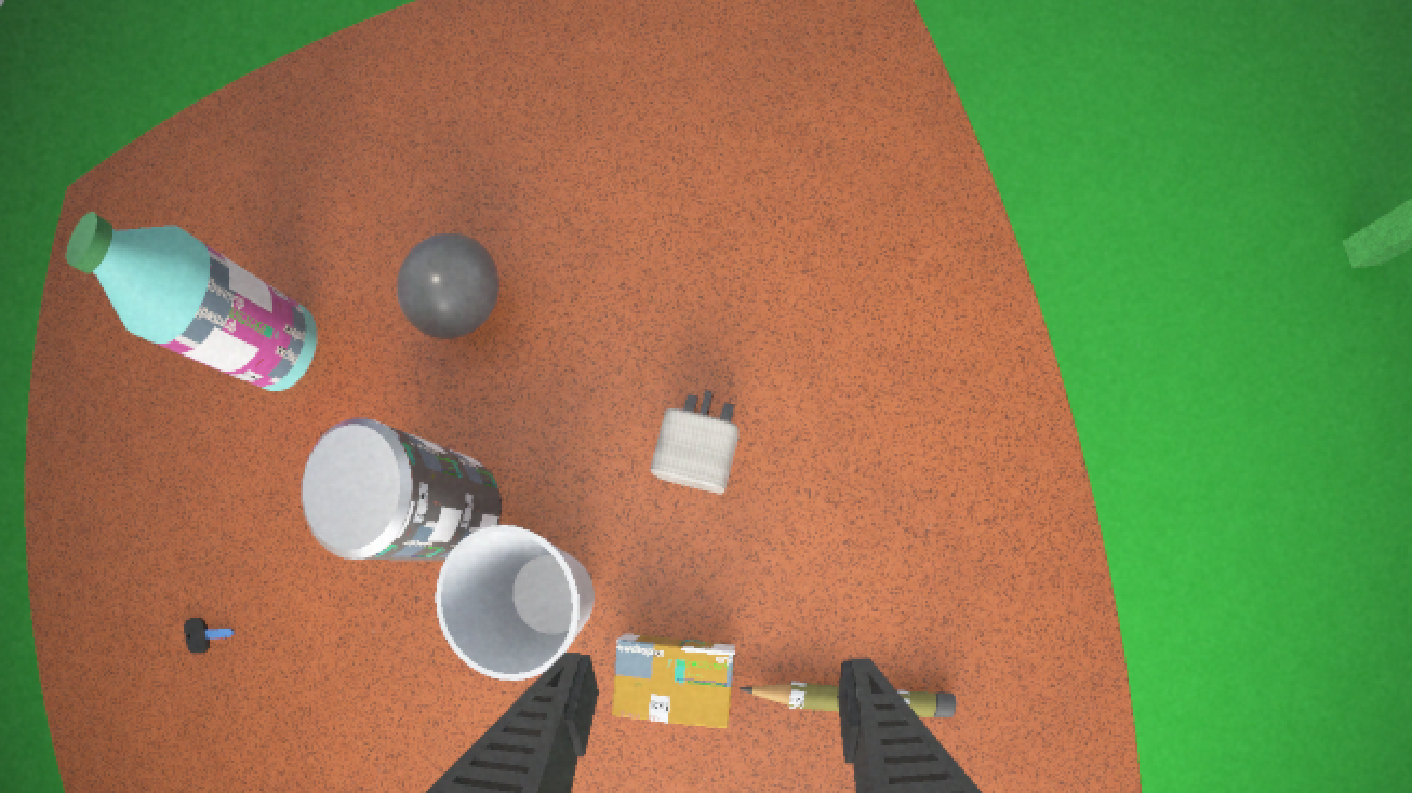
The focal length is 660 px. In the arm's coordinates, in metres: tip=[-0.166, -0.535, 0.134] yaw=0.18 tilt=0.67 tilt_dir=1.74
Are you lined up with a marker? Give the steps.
Marker: at (827, 699)
Going straight down, the gripper lands at: (736, 605)
Gap right in the image ≈ 0.051 m
Gap up in the image ≈ -0.053 m
Image right, in the arm's axes = (cos(yaw), sin(yaw)) = (cos(0.18), sin(0.18)) = (0.984, 0.179)
Image up, in the arm's axes = (-sin(yaw), cos(yaw)) = (-0.179, 0.984)
Move = gap right × image right + gap up × image up = 0.051 × (0.984, 0.179) + (-0.053) × (-0.179, 0.984) = (0.060, -0.043) m
New position = tip + move = (-0.166, -0.535) + (0.060, -0.043) = (-0.106, -0.578) m
Length of the move = √(0.060² + (-0.043)²) = 0.074 m
Lined up (within 0.02 m)? 0.074 ≥ 0.02, so no
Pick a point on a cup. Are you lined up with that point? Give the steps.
Cup: at (511, 601)
Going straight down, the gripper lands at: (736, 605)
Gap right in the image ≈ -0.134 m
Gap up in the image ≈ -0.002 m
Image right, in the arm's axes = (cos(yaw), sin(yaw)) = (cos(0.18), sin(0.18)) = (0.984, 0.179)
Image up, in the arm's axes = (-sin(yaw), cos(yaw)) = (-0.179, 0.984)
Move = gap right × image right + gap up × image up = -0.134 × (0.984, 0.179) + (-0.002) × (-0.179, 0.984) = (-0.131, -0.026) m
New position = tip + move = (-0.166, -0.535) + (-0.131, -0.026) = (-0.297, -0.561) m
Length of the move = √((-0.131)² + (-0.026)²) = 0.134 m
Lined up (within 0.02 m)? 0.134 ≥ 0.02, so no
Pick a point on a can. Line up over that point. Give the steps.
Can: at (394, 493)
Going straight down, the gripper lands at: (736, 605)
Gap right in the image ≈ -0.149 m
Gap up in the image ≈ 0.052 m
Image right, in the arm's axes = (cos(yaw), sin(yaw)) = (cos(0.18), sin(0.18)) = (0.984, 0.179)
Image up, in the arm's axes = (-sin(yaw), cos(yaw)) = (-0.179, 0.984)
Move = gap right × image right + gap up × image up = -0.149 × (0.984, 0.179) + 0.052 × (-0.179, 0.984) = (-0.156, 0.024) m
New position = tip + move = (-0.166, -0.535) + (-0.156, 0.024) = (-0.322, -0.511) m
Length of the move = √((-0.156)² + 0.024²) = 0.158 m
Lined up before moving (within 0.02 m)? 0.158 ≥ 0.02, so no
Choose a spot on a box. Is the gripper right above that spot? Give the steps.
Box: at (673, 679)
Going straight down, the gripper lands at: (736, 605)
Gap right in the image ≈ -0.033 m
Gap up in the image ≈ -0.039 m
Image right, in the arm's axes = (cos(yaw), sin(yaw)) = (cos(0.18), sin(0.18)) = (0.984, 0.179)
Image up, in the arm's axes = (-sin(yaw), cos(yaw)) = (-0.179, 0.984)
Move = gap right × image right + gap up × image up = -0.033 × (0.984, 0.179) + (-0.039) × (-0.179, 0.984) = (-0.025, -0.044) m
New position = tip + move = (-0.166, -0.535) + (-0.025, -0.044) = (-0.191, -0.579) m
Length of the move = √((-0.025)² + (-0.044)²) = 0.051 m
Lined up (within 0.02 m)? 0.051 ≥ 0.02, so no
